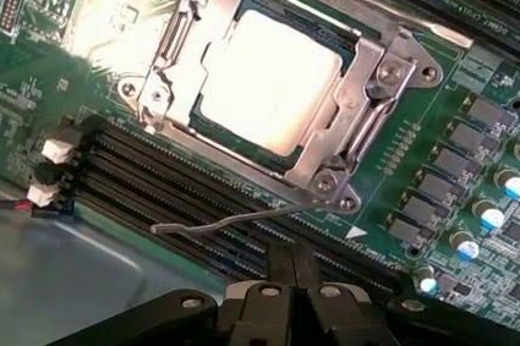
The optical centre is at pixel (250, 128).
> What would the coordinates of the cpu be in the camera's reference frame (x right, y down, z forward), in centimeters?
[0.5, -1.4, 16.8]
